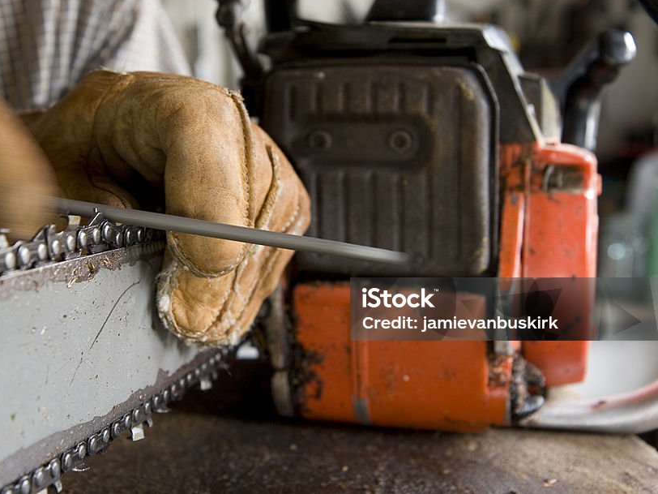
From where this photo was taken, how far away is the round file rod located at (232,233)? About 36 cm
